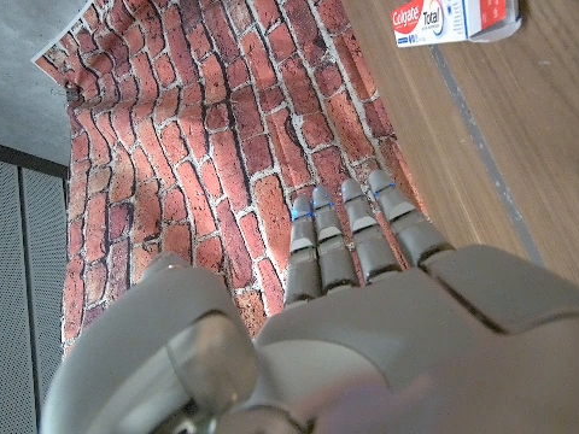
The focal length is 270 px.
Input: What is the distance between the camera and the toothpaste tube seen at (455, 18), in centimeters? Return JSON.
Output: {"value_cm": 19.1}
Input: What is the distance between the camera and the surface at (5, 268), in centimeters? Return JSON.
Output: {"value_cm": 113.1}
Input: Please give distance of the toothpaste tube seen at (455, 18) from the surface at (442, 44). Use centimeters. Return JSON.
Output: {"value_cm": 9.8}
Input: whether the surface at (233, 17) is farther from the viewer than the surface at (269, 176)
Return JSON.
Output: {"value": true}
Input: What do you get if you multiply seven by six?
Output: Forty-two
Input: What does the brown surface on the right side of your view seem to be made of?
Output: It seems to be made of wood or a wood-look laminate.
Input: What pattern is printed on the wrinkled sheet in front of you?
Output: Red brick wall pattern
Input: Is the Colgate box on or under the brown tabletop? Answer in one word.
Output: On
